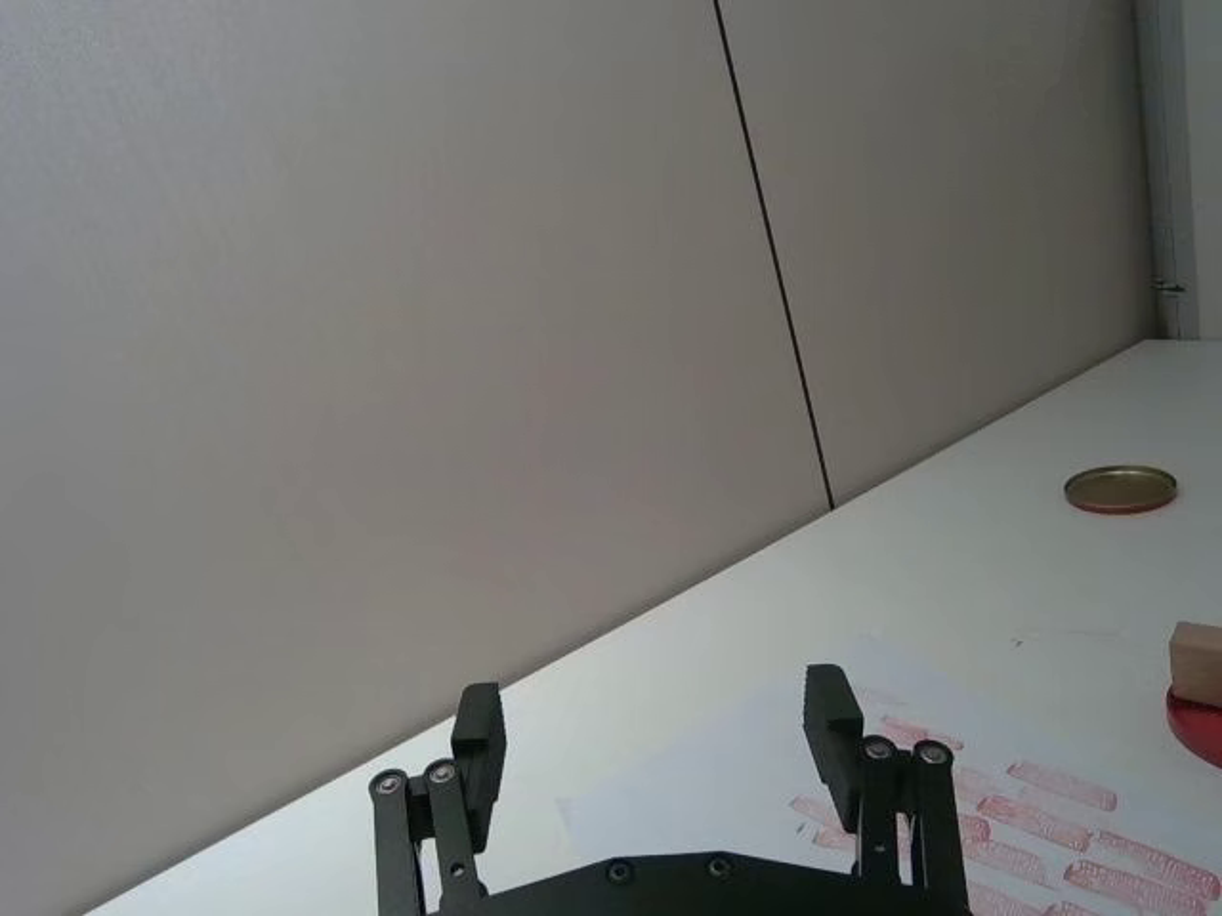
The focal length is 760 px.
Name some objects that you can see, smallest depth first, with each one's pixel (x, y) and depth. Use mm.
- white paper sheet: [1045, 831]; 291 mm
- gold jar lid: [1127, 489]; 511 mm

